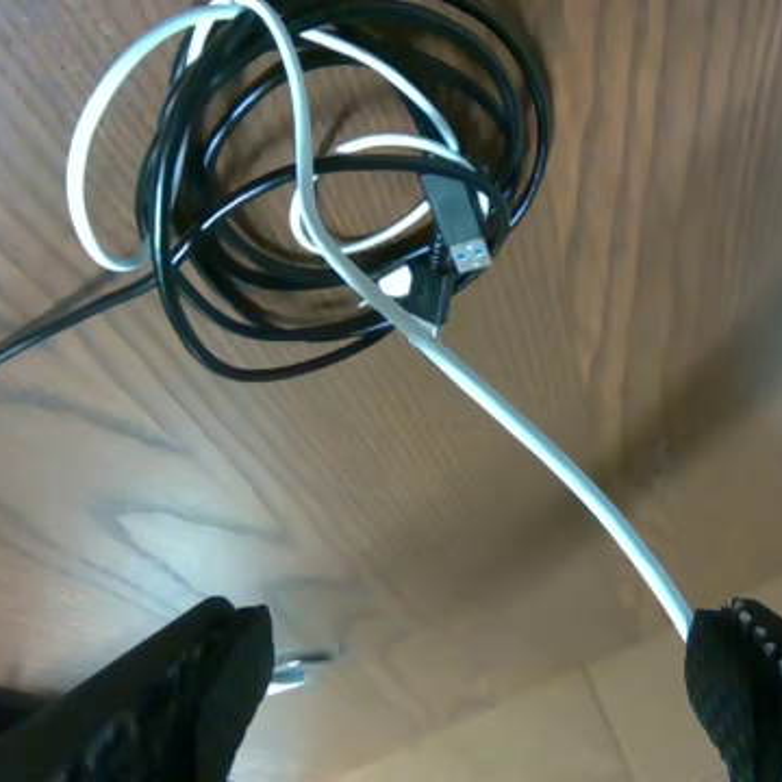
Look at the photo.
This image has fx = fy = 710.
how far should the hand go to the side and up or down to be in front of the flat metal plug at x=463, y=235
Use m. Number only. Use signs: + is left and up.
(+0.006, +0.016)
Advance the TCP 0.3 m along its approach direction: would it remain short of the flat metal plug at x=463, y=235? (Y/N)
N
